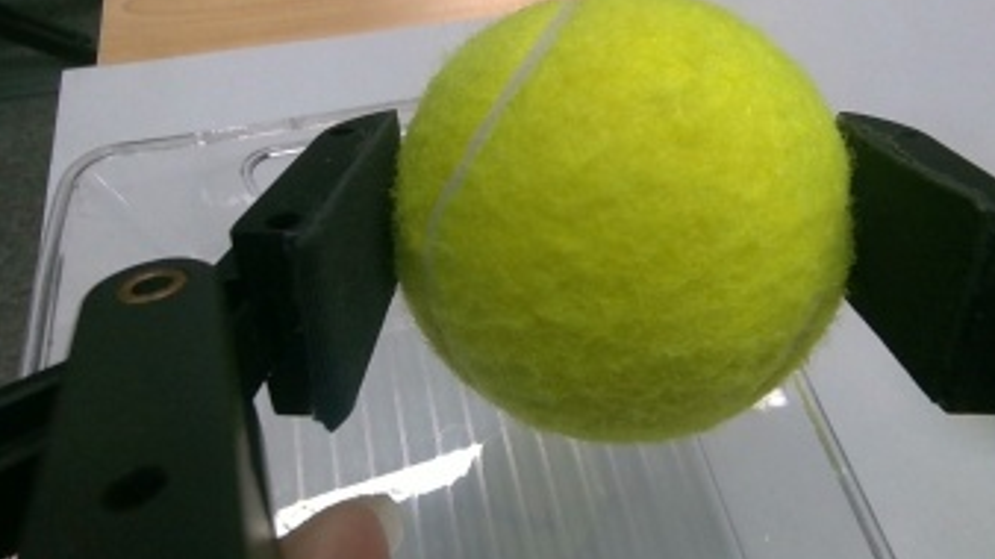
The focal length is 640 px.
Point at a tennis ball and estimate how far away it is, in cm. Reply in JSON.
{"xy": [622, 219], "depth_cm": 7.8}
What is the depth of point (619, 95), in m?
0.080
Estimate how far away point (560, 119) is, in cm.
8.0
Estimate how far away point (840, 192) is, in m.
0.094
